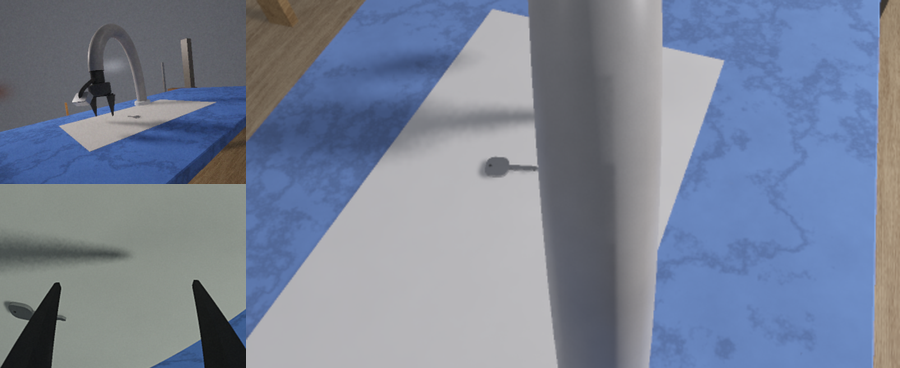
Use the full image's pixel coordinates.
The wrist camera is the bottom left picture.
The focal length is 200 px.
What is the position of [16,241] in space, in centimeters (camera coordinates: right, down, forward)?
(-7.0, -2.2, 12.0)

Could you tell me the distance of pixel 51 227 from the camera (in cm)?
11.2

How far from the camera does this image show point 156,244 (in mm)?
120

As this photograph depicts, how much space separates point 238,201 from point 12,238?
13.8cm

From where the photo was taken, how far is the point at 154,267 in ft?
0.44

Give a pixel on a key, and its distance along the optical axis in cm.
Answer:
(25, 311), 17.5 cm

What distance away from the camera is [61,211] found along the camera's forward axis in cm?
10.4

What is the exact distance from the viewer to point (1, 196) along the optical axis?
95mm

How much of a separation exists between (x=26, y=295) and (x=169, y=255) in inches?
4.83

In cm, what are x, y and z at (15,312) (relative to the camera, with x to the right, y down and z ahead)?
(-10.5, 3.7, 17.9)

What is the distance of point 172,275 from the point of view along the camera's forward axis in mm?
139

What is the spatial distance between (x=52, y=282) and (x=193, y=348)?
0.19 meters

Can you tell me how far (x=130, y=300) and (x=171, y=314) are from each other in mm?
43

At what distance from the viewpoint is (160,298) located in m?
0.16

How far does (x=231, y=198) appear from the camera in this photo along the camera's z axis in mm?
93
